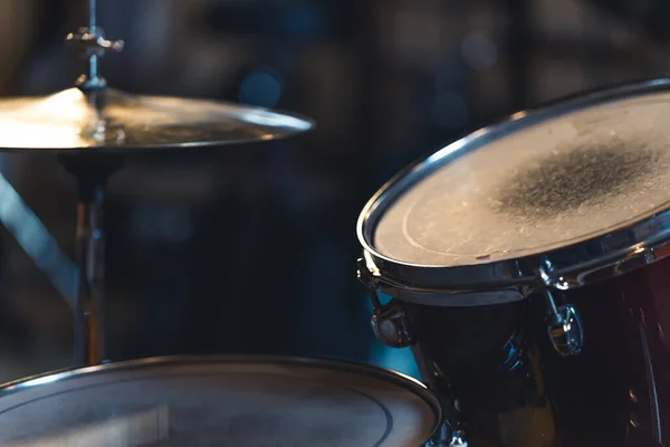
Check whether the distance from the camera to the drum lug at (385, 314) exceeds 0.34 meters.
a: Yes b: No
a
What's the range from the camera to the cymbal stand tube at (91, 254)?
a: 1.589 meters b: 2.461 meters c: 1.026 meters
c
What is the depth value of point (94, 345)?
a: 1.025 meters b: 2.010 meters
a
